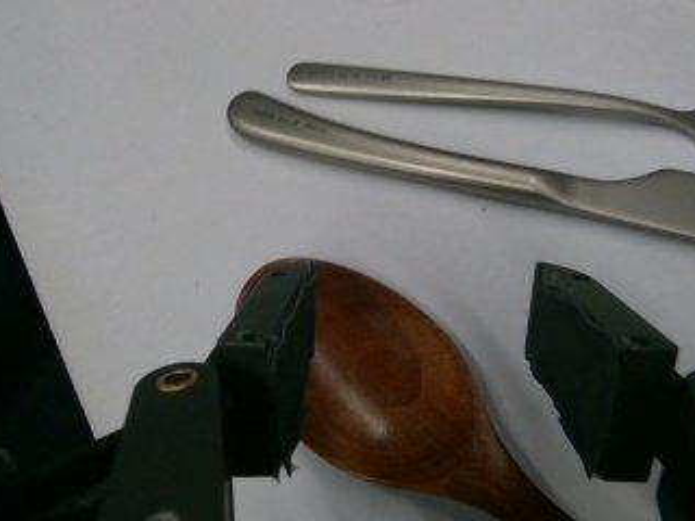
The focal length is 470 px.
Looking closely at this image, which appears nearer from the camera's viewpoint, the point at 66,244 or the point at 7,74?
the point at 66,244

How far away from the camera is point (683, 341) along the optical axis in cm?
11.0

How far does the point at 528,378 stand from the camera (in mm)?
113

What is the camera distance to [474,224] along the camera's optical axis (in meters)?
0.133

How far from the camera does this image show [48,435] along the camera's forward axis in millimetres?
182

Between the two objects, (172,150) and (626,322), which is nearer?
(626,322)

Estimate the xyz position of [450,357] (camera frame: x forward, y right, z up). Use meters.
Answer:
(0.111, 0.025, -0.023)

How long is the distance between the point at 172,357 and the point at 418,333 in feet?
0.224

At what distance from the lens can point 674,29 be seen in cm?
15.1

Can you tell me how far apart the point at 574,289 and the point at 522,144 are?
0.073 meters

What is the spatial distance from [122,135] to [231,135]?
0.137 feet

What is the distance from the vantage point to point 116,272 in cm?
14.8

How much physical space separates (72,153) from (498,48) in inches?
6.11

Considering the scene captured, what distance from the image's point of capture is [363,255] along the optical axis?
0.136 metres

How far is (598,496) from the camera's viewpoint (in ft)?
0.327

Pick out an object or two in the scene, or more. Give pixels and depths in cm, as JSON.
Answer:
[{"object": "brown wooden spoon", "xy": [383, 380], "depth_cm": 10.9}]

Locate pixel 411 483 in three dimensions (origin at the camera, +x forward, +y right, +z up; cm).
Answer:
(10.2, 1.4, -4.9)
